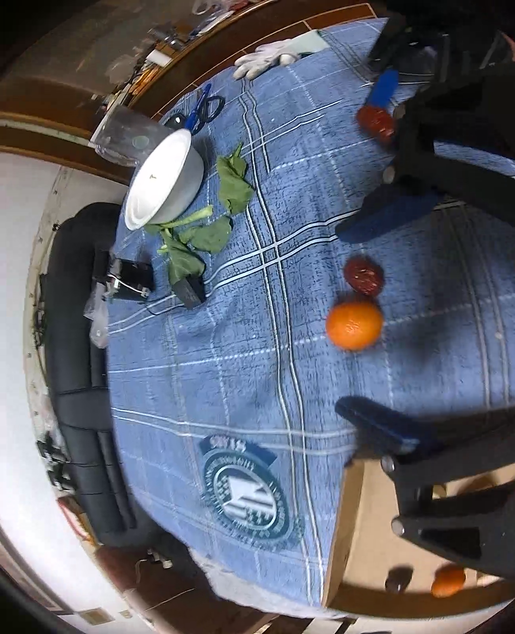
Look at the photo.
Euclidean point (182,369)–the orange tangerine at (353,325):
19.8 centimeters.
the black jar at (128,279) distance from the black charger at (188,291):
11.0 centimeters.
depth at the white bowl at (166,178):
28.4 centimeters.
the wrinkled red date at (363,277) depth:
14.1 centimeters.
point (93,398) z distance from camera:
78.8 centimeters.
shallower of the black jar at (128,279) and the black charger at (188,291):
The black charger.
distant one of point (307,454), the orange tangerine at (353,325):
Point (307,454).
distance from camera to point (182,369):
25.4 centimeters.
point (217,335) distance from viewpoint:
22.3 centimeters.
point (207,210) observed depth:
24.1 centimeters.
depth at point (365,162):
15.4 centimeters.
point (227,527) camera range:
21.0 centimeters.
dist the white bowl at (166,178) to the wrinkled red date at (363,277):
31.0 centimeters.
